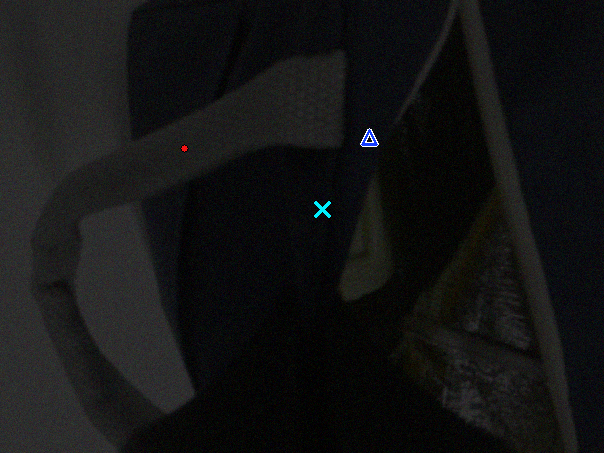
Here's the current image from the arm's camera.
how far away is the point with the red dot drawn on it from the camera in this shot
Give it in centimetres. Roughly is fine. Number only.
10
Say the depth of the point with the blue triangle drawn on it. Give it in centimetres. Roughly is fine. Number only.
10
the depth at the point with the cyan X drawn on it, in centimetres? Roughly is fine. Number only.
10
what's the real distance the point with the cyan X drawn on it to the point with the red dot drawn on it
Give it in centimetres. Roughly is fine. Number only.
3
